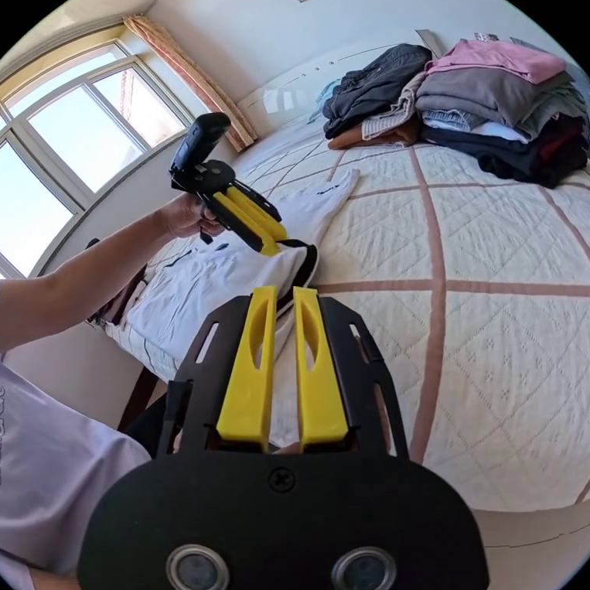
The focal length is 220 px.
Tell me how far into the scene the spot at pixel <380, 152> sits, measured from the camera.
44.0 cm.
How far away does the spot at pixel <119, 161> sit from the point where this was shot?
119.2 cm.
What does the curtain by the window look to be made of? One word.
Fabric
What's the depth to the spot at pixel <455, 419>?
11.3 cm.
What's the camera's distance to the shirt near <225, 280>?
35.1 cm.
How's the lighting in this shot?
Bright daylight from the window
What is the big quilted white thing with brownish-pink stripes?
It's a quilted cover spread over a bed.
